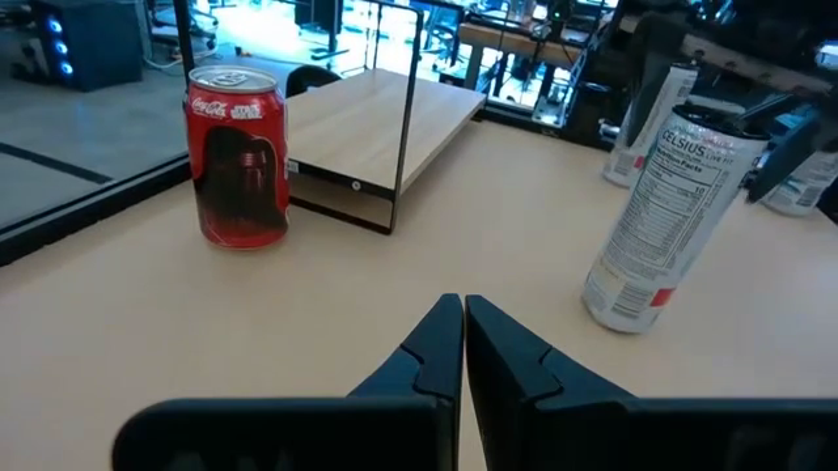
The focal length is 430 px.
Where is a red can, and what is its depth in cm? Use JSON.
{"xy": [233, 106], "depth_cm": 25.7}
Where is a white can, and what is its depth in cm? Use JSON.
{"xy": [702, 156], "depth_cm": 24.3}
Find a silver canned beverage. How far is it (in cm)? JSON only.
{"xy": [792, 198], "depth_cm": 56.5}
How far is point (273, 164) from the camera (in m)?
0.290
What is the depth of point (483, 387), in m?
0.085
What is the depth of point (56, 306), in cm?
24.6
